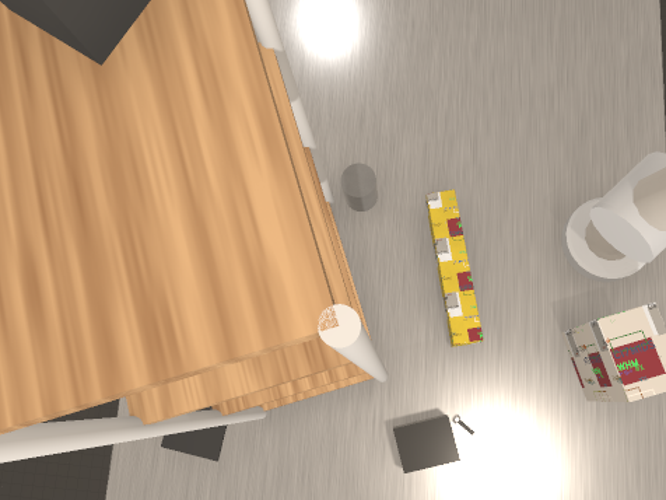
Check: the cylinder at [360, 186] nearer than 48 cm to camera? no
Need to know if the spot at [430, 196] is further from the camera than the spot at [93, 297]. yes
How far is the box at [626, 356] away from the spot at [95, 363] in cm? I get 61.1 cm.
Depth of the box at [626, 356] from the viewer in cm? It's roughly 72.1 cm from the lens.
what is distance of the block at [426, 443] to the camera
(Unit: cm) I'd estimate 82.8 cm.
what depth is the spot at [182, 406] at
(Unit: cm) About 46.9 cm from the camera.
